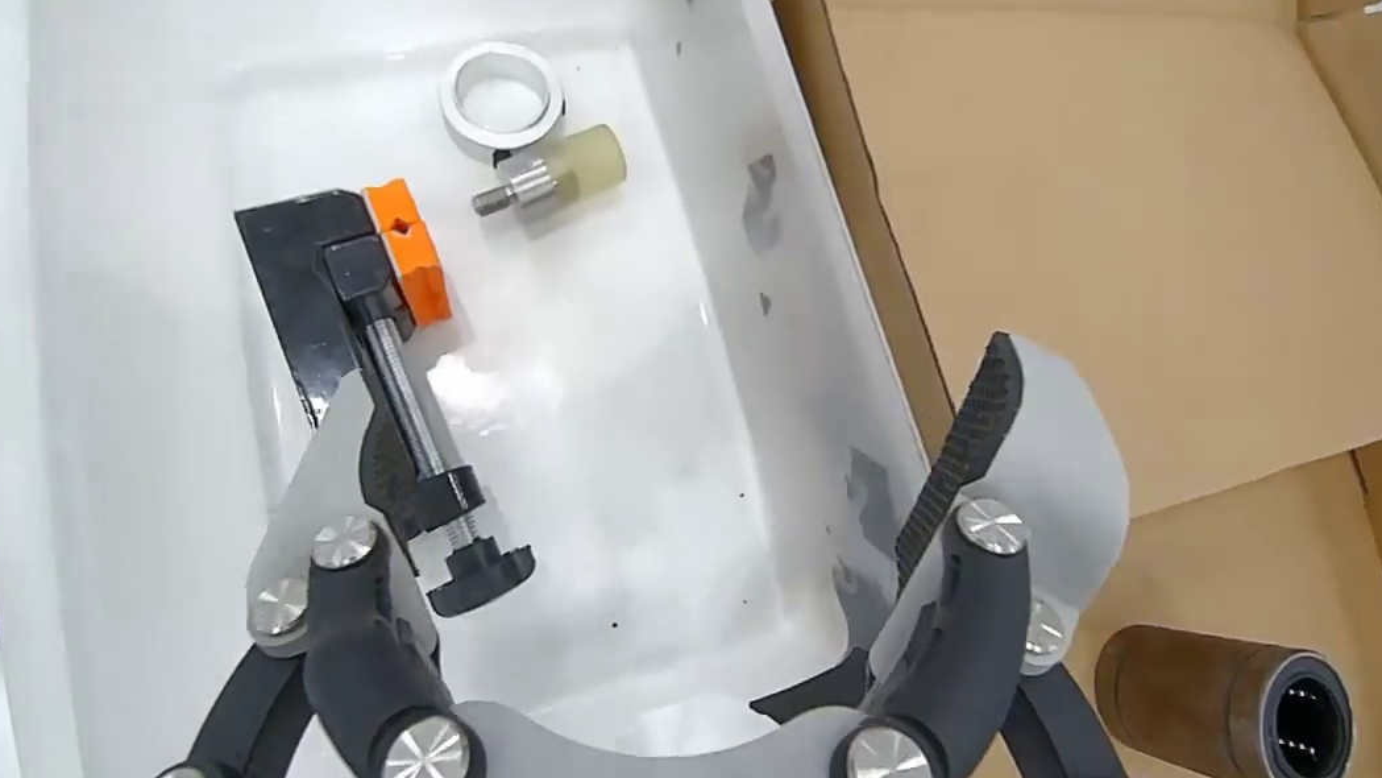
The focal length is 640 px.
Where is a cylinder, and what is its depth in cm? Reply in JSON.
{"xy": [1221, 715], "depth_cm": 20.4}
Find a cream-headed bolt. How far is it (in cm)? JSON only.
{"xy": [559, 177], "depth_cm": 24.0}
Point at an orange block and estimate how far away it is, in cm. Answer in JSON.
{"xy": [413, 255], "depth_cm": 19.2}
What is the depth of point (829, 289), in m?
0.174
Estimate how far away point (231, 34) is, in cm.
24.4
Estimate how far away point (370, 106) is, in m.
0.250
